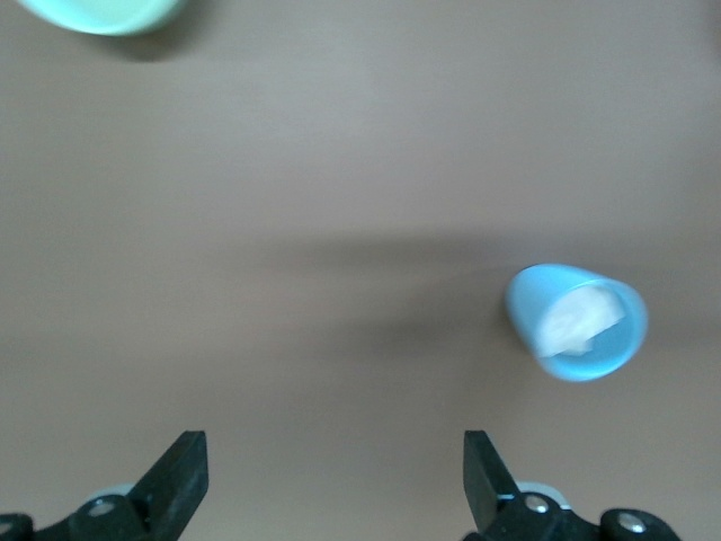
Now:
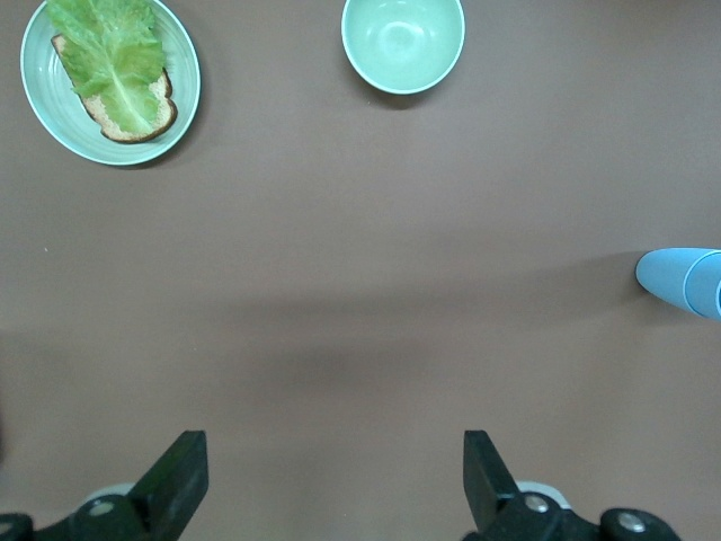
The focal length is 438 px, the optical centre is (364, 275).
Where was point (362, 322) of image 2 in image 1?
[133, 362]
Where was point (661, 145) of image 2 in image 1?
[539, 116]
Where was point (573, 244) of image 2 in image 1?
[416, 257]
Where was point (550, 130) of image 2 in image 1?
[371, 94]
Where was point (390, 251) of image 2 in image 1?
[158, 269]
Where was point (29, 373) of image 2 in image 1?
out of view
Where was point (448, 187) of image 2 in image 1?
[229, 180]
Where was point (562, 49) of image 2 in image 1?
out of view
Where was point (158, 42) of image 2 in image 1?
out of view
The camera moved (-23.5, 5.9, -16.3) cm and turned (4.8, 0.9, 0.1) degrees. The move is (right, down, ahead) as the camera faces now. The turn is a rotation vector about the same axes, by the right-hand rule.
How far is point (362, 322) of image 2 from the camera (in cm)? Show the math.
Match in image 1: (133, 362)
Lens distortion: small
Without the rotation = (133, 362) rotated by (-4.8, -0.9, -0.1) degrees = (119, 402)
Shift in x = 119 - 362 = -243 px
Pixels from centre = 119 - 364 = -245 px
Depth = (focal length · move right - pixels from centre · move ahead) / shift = (438 · (-23.5) - (-245) · (-16.3)) / (-243) = (-10293 - 3993.5) / (-243) = -14286.5 / (-243) = 58.8 cm
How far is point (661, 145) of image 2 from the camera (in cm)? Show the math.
Match in image 1: (539, 116)
Lens distortion: small
Without the rotation = (539, 116) rotated by (-4.8, -0.9, -0.1) degrees = (526, 157)
Shift in x = 526 - 661 = -135 px
Pixels from centre = 526 - 364 = 162 px
Depth = (focal length · move right - pixels from centre · move ahead) / shift = (438 · (-23.5) - 162 · (-16.3)) / (-135) = (-10293 - (-2640.6)) / (-135) = -7652.4 / (-135) = 56.7 cm
